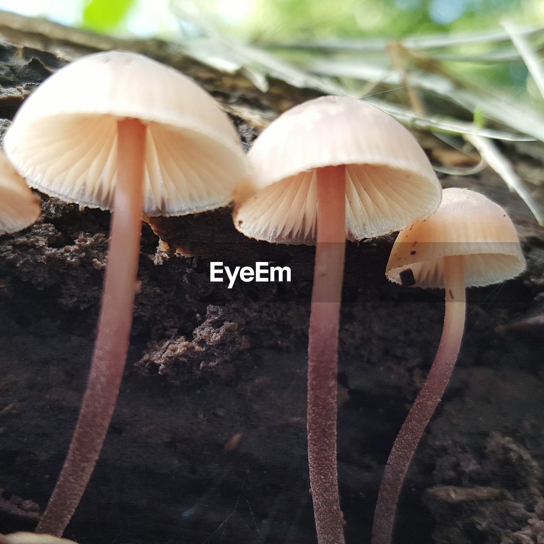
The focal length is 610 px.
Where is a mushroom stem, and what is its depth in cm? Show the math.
Position in the image: (108, 331)
Endpoints: (58, 534), (143, 125)
Size in pixels = sqrt((143 - 58)^2 + (534 - 125)^2) = 418 px
Actual size: about 5.0 cm
Distance from the camera = focal length * actual size / size in pixels = 610 * 5.0 / 418 = 7.3 cm
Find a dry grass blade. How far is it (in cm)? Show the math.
Position in the image: (444, 122)
Endpoints: (367, 99), (532, 140)
Size in pixels = sqrt((532 - 367)^2 + (140 - 99)^2) = 170 px
Actual size: about 3.1 cm
Distance from the camera = focal length * actual size / size in pixels = 610 * 3.1 / 170 = 11.1 cm
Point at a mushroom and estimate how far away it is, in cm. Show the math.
Position in the image: (128, 175)
Endpoints: (60, 534), (138, 58)
Size in pixels = sqrt((138 - 60)^2 + (534 - 58)^2) = 482 px
Actual size: about 5.8 cm
Distance from the camera = focal length * actual size / size in pixels = 610 * 5.8 / 482 = 7.3 cm
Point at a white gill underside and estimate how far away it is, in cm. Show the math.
Position in the image: (95, 166)
Endpoints: (12, 151), (233, 178)
Size in pixels = sqrt((233 - 12)^2 + (178 - 151)^2) = 223 px
Actual size: about 3.0 cm
Distance from the camera = focal length * actual size / size in pixels = 610 * 3.0 / 223 = 8.2 cm
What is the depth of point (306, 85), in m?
0.119
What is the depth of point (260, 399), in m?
0.091
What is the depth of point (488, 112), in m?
0.125
